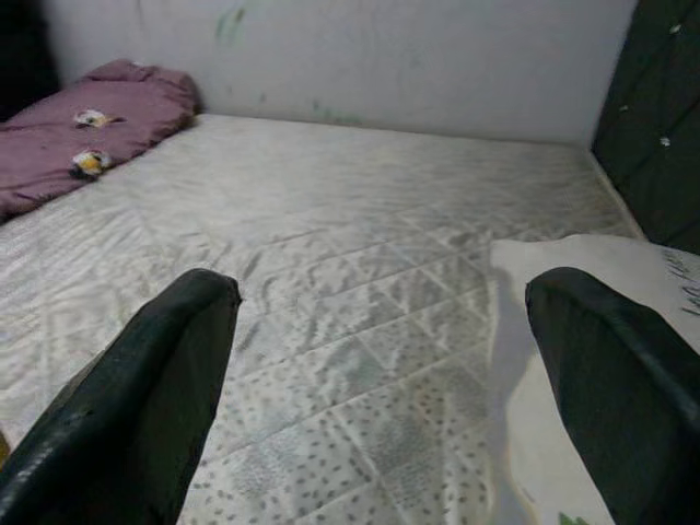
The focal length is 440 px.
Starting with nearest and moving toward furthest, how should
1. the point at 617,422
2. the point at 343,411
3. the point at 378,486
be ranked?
1. the point at 617,422
2. the point at 378,486
3. the point at 343,411

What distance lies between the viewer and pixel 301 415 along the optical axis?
53.6 centimetres

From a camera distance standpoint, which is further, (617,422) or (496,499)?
(496,499)

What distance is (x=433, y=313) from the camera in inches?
27.19

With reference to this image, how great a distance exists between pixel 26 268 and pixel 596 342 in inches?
36.95

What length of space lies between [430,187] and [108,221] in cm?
70.7

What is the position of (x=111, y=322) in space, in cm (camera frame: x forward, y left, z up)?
(66.9, 35.8, -9.5)

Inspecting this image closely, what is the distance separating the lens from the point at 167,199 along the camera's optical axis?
99.9 centimetres

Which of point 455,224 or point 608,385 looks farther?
point 455,224

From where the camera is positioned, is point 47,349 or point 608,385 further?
point 47,349

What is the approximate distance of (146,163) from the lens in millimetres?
1174

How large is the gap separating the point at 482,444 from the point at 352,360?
0.631 feet

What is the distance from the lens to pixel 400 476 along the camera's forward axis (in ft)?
1.562

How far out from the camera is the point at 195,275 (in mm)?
92

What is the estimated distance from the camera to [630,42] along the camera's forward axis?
1084mm

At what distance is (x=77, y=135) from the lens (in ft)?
4.149

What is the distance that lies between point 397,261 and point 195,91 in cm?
109.2

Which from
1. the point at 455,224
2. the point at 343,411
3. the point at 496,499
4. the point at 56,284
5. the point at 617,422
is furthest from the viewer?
the point at 455,224

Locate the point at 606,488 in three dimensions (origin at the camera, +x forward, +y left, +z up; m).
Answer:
(0.076, -0.043, -0.039)

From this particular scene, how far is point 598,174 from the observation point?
1111 millimetres

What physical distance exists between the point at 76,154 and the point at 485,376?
1109 millimetres

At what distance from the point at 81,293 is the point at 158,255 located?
0.139 metres

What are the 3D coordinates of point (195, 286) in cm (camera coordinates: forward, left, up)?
(8.6, 3.0, -0.5)
